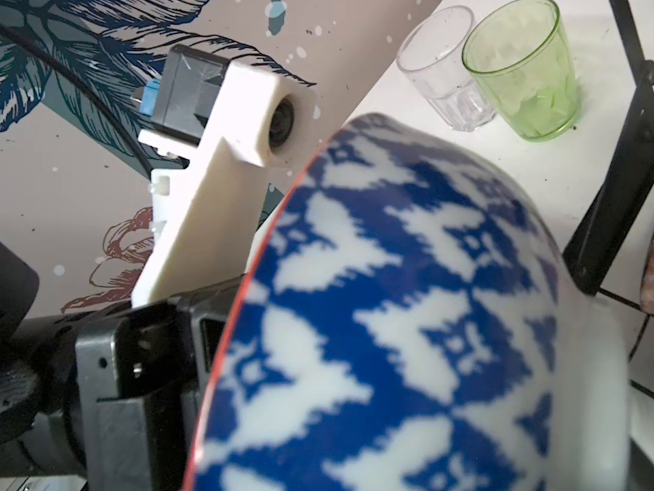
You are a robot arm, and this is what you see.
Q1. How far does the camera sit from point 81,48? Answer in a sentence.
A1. Point 81,48 sits about 52.7 cm away.

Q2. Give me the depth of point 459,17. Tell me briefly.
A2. About 39.1 cm.

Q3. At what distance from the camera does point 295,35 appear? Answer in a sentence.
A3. It's about 60.9 cm away.

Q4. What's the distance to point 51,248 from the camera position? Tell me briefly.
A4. Looks like 59.1 cm.

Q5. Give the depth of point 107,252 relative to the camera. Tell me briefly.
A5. Roughly 61.5 cm.

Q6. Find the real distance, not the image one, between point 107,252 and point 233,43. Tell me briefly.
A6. Close to 27.8 cm.

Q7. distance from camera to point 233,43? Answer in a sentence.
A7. I'd say 58.2 cm.

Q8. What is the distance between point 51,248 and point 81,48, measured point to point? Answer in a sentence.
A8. It comes to 20.9 cm.

